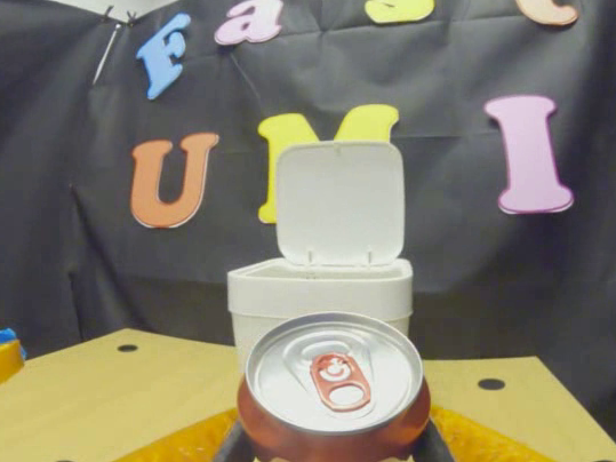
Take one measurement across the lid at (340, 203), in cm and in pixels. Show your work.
Physical size ~ 18.5 cm
Edge pixels: (276, 203), (404, 203)
Size in the image = 404 - 276 = 128 px
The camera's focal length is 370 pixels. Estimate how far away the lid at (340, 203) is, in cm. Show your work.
Distance from the camera = focal length * physical size / size in the image = 370 * 18.5 / 128 = 53.5 cm
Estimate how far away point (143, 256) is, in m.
0.94
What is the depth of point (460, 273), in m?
0.73
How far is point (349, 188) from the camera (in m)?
0.51
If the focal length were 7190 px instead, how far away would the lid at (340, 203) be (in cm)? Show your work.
Distance from the camera = focal length * physical size / size in the image = 7190 * 18.5 / 128 = 1039.2 cm
